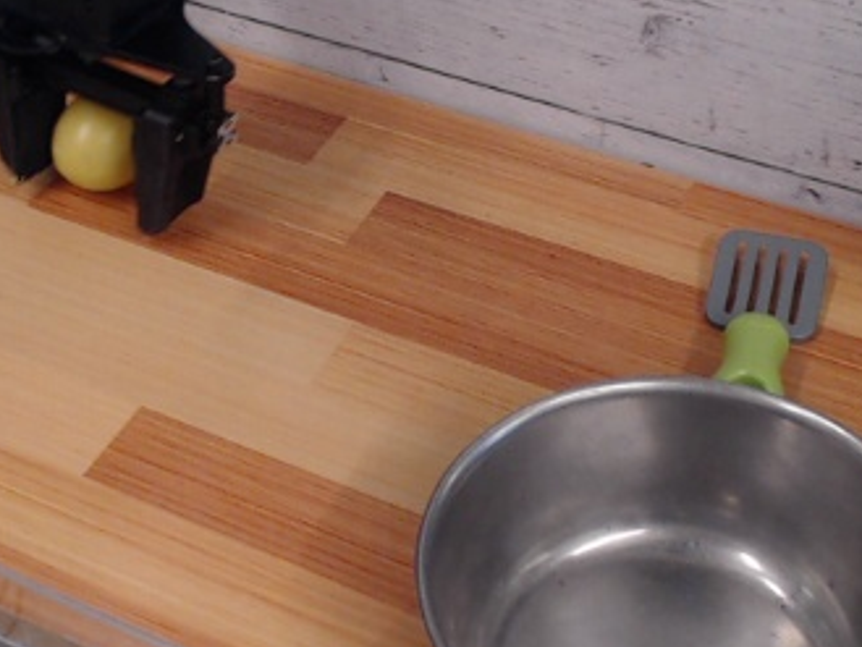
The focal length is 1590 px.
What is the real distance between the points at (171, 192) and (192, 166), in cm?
2.2
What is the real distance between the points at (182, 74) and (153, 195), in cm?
4.5
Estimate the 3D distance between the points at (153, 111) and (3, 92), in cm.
6.2
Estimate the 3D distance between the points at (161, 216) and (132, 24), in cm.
6.1
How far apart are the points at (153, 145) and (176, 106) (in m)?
0.015
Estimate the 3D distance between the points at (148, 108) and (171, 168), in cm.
2.0
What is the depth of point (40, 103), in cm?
53.3
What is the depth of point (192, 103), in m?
0.485
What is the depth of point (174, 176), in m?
0.495
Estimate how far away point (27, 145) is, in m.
0.536
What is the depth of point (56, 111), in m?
0.543
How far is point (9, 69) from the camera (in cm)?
50.8
